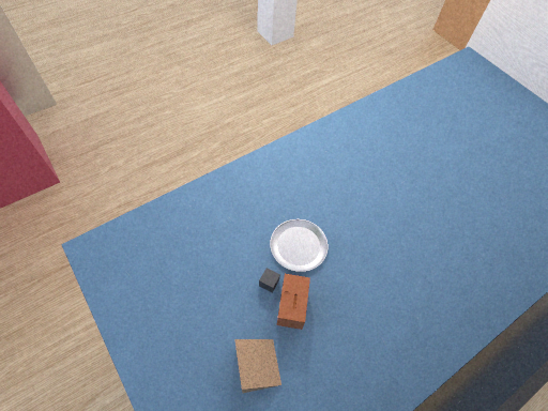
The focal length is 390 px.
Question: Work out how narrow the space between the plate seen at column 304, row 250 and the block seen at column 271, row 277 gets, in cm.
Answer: 4

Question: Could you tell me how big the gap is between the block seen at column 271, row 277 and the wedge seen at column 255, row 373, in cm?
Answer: 12

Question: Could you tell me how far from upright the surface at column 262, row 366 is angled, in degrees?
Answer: 51

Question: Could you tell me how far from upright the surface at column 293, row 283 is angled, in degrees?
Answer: 90

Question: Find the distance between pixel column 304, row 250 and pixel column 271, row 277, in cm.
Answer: 14

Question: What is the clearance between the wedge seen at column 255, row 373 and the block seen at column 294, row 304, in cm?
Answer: 4

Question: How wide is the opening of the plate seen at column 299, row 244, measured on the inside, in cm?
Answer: 16

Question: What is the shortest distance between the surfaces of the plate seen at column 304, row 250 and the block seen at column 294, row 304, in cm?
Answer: 4

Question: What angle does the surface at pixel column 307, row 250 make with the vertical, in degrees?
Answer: 90

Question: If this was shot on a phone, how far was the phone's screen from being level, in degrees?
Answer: 32

